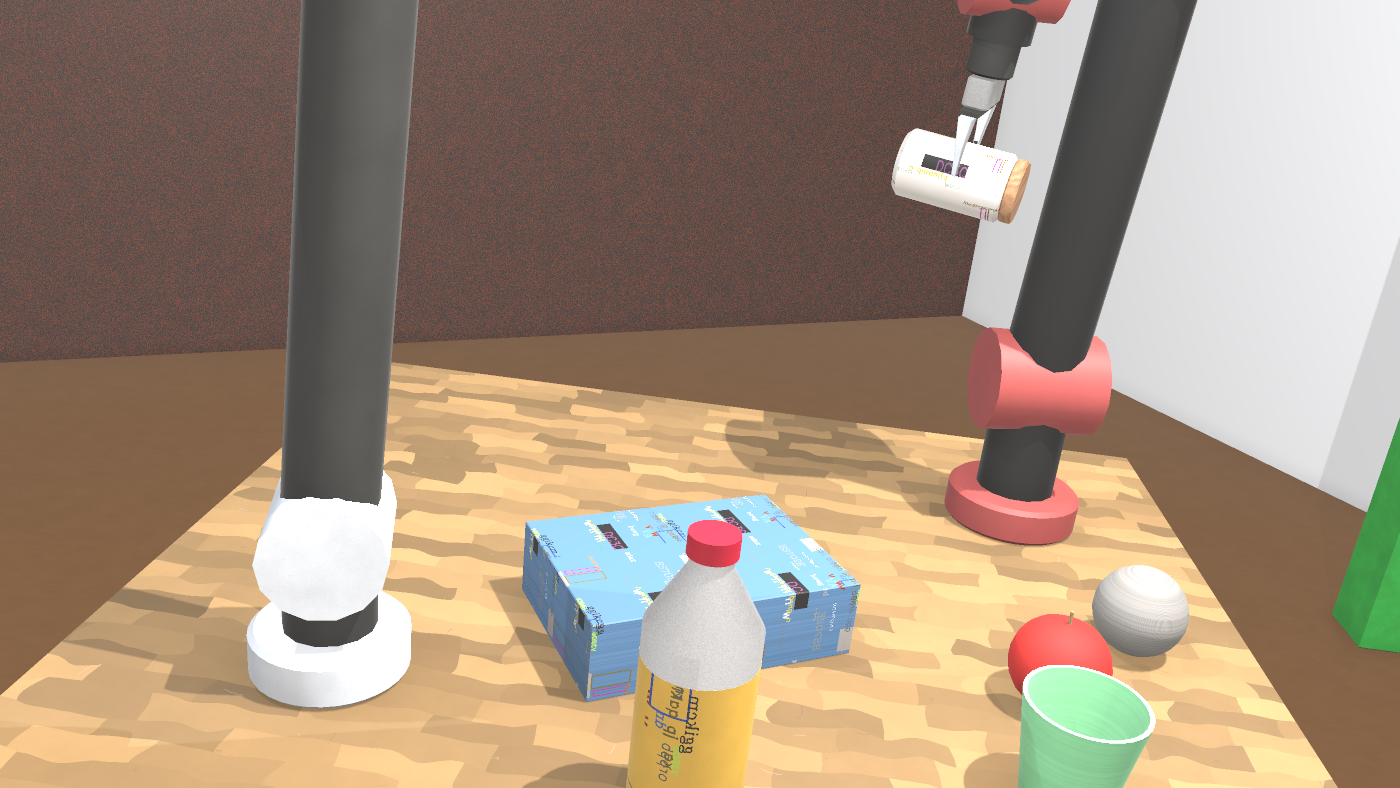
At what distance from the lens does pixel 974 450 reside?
1284mm

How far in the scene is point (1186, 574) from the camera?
1052 millimetres

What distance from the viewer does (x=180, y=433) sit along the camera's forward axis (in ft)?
10.500

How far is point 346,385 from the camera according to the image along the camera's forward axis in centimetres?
69.0

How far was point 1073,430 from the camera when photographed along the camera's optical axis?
106.2cm

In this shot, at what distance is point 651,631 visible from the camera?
62.3 cm

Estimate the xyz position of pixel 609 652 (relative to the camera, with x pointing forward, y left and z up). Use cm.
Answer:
(77.3, 6.2, -17.6)

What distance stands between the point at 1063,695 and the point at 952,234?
444.7 cm

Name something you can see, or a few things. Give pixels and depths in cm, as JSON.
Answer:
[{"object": "box", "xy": [639, 555], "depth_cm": 85.5}, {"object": "ball", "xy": [1140, 611], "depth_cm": 87.2}]

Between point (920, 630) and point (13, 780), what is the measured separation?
24.76 inches

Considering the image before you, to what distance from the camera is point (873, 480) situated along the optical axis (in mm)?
1178

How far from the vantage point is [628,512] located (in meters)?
0.919

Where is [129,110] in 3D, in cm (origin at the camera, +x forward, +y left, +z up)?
(344.9, 173.0, 86.0)

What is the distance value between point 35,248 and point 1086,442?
341.7 centimetres

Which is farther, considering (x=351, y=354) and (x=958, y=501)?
(x=958, y=501)

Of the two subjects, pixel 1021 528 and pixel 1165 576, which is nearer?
pixel 1165 576

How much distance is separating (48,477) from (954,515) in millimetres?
2601

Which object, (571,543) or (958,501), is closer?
(571,543)
